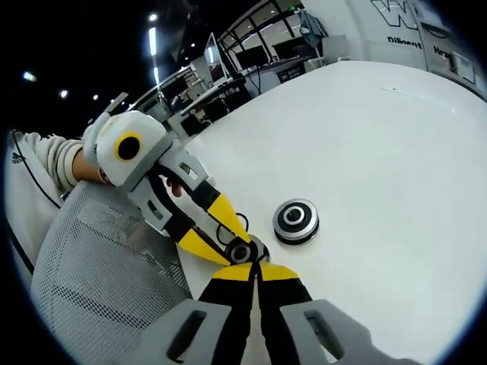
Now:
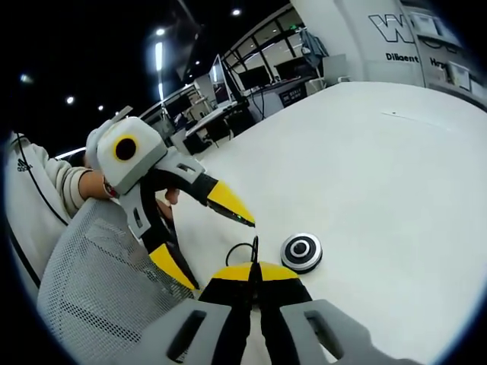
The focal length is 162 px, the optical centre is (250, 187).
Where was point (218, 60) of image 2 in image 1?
[212, 40]
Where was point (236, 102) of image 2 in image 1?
[231, 78]
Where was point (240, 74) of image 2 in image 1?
[237, 54]
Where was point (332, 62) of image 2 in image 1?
[331, 42]
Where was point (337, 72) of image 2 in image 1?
[337, 52]
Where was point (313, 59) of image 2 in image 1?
[312, 39]
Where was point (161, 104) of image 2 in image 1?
[157, 88]
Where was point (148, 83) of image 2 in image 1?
[143, 69]
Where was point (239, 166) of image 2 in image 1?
[233, 138]
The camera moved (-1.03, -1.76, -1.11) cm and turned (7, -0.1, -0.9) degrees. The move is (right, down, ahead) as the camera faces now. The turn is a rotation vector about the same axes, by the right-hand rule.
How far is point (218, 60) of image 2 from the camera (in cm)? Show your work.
Match in image 1: (212, 40)
Lens distortion: too large to triangulate
Depth ~ 54.8 cm
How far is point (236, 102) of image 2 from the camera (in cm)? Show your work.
Match in image 1: (231, 78)
Lens distortion: too large to triangulate
Depth ~ 63.3 cm
